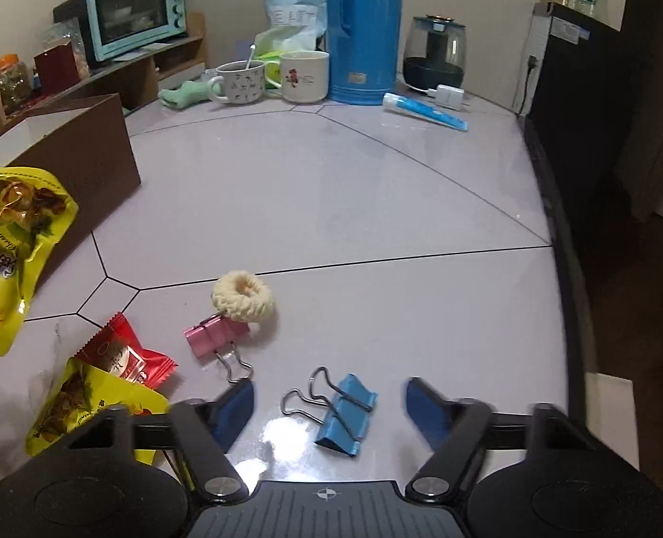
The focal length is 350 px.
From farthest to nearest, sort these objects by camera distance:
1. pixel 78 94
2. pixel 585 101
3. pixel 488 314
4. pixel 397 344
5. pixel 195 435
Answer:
pixel 78 94
pixel 585 101
pixel 488 314
pixel 397 344
pixel 195 435

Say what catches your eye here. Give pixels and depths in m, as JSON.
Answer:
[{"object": "blue metal binder clip", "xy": [344, 420], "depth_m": 0.185}, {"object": "glossy tabletop", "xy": [351, 199], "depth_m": 0.352}]

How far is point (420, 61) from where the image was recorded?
1.980ft

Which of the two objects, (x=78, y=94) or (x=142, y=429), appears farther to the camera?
(x=78, y=94)

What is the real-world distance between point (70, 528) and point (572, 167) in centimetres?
104.1

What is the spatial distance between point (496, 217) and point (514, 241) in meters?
0.038

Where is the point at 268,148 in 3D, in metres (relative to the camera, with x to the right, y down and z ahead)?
(-0.079, -0.154, 0.429)

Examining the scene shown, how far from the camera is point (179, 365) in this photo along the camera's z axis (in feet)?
0.703

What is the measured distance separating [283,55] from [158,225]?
15.44 inches

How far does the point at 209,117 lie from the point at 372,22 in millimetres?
304

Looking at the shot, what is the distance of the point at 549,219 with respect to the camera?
14.05 inches

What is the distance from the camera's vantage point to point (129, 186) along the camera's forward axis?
34.9cm

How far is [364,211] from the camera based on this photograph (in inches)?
13.29

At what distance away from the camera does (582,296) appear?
279 mm

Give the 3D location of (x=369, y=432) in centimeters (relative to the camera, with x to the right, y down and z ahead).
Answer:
(2.3, 9.5, 19.0)

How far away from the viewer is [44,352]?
20.9 centimetres

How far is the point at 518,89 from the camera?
2.868ft

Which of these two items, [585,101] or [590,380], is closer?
[590,380]
